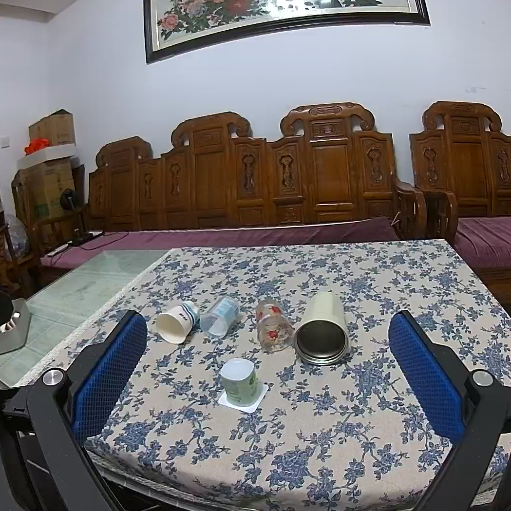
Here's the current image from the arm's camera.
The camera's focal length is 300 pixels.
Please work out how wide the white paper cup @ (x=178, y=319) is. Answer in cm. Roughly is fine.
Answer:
7 centimetres or so.
